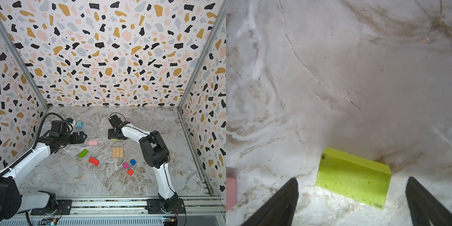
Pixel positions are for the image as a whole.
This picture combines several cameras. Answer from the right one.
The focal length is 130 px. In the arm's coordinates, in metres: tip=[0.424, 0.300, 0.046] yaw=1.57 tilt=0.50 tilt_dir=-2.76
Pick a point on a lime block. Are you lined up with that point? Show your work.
Lime block: at (352, 181)
Going straight down, the gripper lands at: (353, 176)
Offset right in the image ≈ -0.001 m
Offset up in the image ≈ -0.005 m
Image right, in the arm's axes = (cos(yaw), sin(yaw)) = (cos(1.57), sin(1.57)) = (0.001, 1.000)
Image up, in the arm's axes = (-sin(yaw), cos(yaw)) = (-1.000, 0.001)
Move = offset right · image right + offset up · image up = -0.001 · (0.001, 1.000) + (-0.005) · (-1.000, 0.001) = (0.005, -0.001) m
Target = tip + move = (0.424, 0.300) + (0.005, -0.001) = (0.429, 0.299) m
Length of the move = √(0.005² + (-0.001)²) = 0.005 m
Lined up (within 0.02 m)? 0.005 < 0.02, so yes
